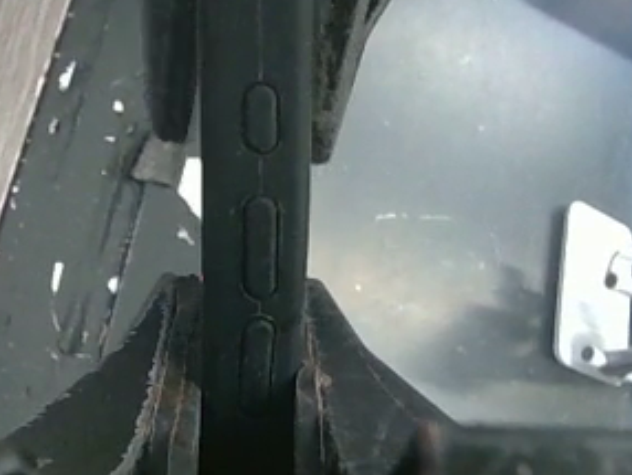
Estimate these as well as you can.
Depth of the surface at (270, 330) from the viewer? The depth is 0.096 m.
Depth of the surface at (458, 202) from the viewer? The depth is 0.538 m.
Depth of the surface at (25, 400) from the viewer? The depth is 0.364 m.
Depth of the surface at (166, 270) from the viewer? The depth is 0.411 m.
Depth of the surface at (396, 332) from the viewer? The depth is 0.490 m.
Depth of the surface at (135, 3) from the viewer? The depth is 0.426 m.
